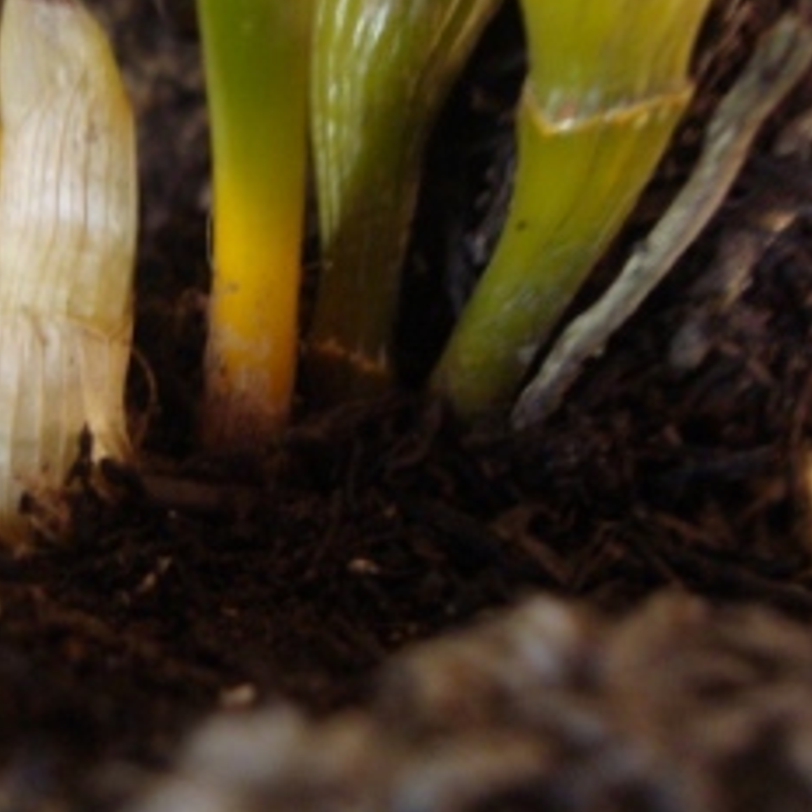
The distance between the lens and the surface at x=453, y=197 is 16 cm.
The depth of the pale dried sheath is 14 cm.
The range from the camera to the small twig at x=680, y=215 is 13 cm.
